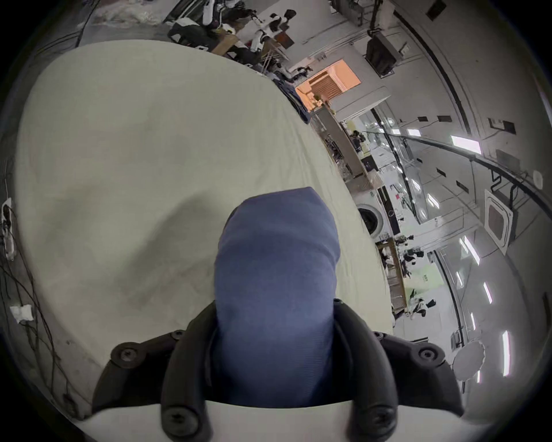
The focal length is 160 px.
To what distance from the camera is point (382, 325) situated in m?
0.629

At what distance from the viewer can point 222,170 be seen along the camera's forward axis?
0.604ft

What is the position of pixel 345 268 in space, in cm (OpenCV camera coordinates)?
(18.4, 12.5, 39.8)

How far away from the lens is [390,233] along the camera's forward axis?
1.433 meters

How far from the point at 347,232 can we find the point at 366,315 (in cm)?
30.2

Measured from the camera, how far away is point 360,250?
0.610m

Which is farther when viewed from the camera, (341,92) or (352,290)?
(341,92)

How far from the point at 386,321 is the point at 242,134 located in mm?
1182

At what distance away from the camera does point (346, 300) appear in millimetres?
338

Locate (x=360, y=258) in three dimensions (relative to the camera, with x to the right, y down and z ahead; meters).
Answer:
(0.330, 0.147, 0.576)

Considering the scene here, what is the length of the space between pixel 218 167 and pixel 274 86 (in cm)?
65.6

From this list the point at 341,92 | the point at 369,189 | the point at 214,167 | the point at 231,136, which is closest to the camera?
the point at 214,167

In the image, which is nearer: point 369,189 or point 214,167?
point 214,167

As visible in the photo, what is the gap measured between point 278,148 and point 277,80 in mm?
595

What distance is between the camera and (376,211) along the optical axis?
54.49 inches

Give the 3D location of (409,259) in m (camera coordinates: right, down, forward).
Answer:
(3.656, 1.061, 3.447)

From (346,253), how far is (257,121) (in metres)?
0.415

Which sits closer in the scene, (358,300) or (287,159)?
(287,159)

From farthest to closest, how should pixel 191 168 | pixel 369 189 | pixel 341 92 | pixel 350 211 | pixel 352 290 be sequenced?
pixel 341 92 > pixel 369 189 > pixel 350 211 > pixel 352 290 > pixel 191 168

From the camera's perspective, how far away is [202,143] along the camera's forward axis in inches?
6.76

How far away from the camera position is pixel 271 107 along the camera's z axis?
407mm

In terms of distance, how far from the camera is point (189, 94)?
0.173m

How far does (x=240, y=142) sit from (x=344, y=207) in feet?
1.724
